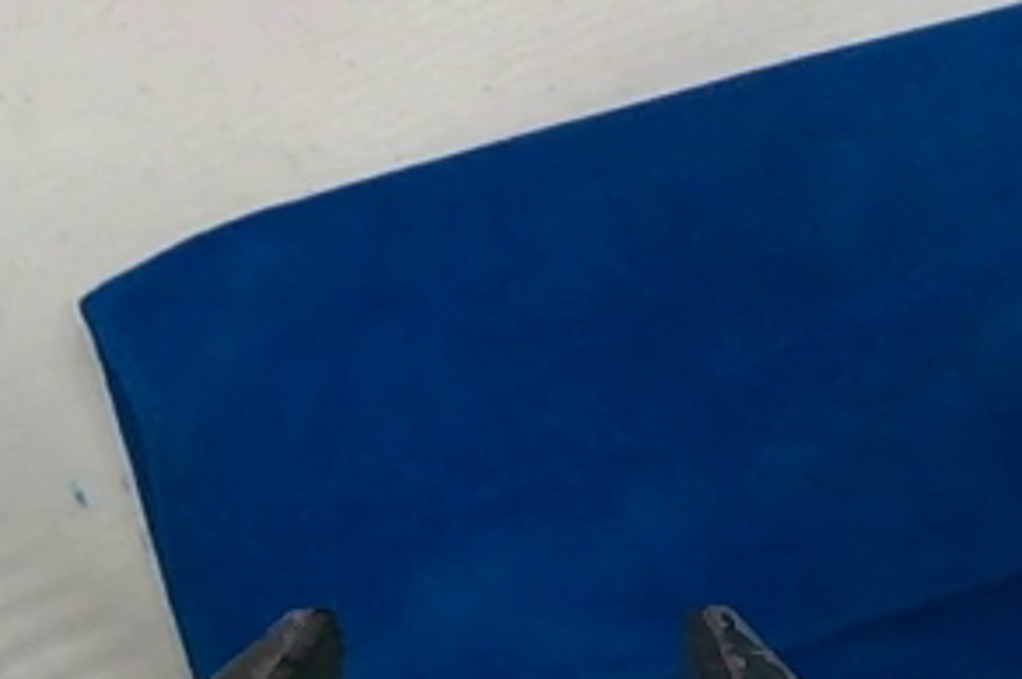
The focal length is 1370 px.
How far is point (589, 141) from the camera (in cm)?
33.0
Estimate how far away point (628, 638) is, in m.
0.31
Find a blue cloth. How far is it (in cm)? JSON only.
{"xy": [743, 337], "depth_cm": 32.3}
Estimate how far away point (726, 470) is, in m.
0.32
